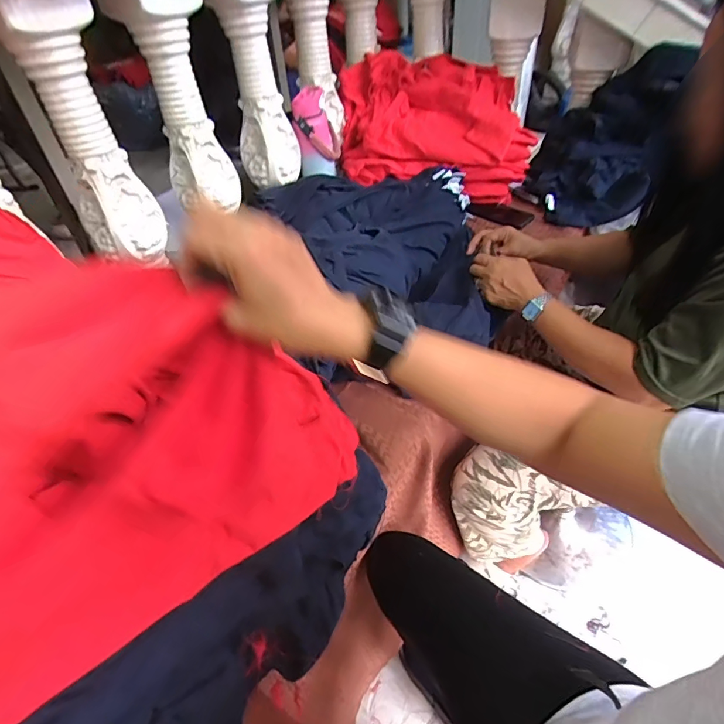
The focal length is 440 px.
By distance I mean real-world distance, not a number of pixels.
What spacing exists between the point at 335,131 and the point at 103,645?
46.90 inches

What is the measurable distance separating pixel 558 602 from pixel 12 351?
3.907 ft

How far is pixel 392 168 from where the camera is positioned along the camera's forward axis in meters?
1.12

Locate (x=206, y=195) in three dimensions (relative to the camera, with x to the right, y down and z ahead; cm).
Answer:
(-32.5, -34.9, 92.8)

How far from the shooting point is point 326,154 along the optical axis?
1.11 m

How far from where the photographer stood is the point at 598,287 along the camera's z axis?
102.5 cm

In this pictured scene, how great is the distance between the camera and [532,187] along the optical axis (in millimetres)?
1140

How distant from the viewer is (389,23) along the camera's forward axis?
6.648ft

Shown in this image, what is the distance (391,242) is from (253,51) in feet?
1.93

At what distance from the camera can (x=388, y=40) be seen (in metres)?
2.15

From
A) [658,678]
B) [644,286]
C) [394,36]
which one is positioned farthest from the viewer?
[394,36]

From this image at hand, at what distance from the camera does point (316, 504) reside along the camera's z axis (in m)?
0.38

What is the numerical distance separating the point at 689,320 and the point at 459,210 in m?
0.56

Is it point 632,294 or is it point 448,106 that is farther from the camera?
point 448,106

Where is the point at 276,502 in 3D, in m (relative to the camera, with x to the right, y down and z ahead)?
(-0.069, 0.114, 0.359)

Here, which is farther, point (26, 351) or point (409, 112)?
point (409, 112)

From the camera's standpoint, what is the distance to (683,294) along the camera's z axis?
615 millimetres

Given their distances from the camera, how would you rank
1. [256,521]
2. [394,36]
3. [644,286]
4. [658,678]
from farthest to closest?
[394,36], [658,678], [644,286], [256,521]

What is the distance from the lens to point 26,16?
61.2cm

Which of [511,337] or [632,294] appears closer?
[632,294]

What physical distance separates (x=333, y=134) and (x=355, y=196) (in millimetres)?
273

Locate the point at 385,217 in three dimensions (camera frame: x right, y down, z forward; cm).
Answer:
(5.2, -32.5, 99.4)

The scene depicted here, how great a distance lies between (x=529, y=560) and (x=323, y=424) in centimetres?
88.0
